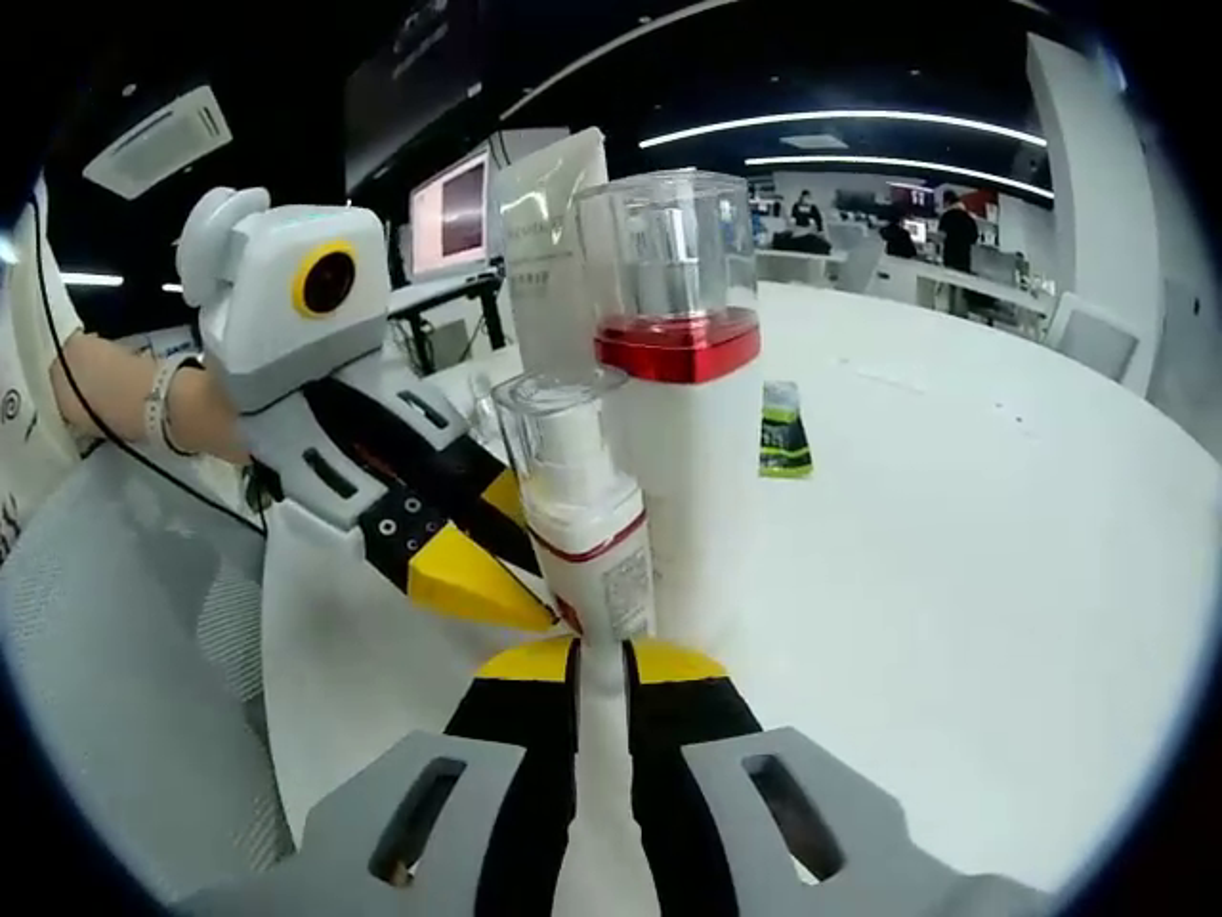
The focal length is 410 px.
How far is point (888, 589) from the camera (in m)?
0.154
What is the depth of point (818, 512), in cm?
21.1
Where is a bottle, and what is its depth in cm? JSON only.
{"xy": [583, 507], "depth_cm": 10.0}
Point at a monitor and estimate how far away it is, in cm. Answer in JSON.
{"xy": [451, 228], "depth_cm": 66.5}
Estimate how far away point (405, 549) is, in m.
0.108
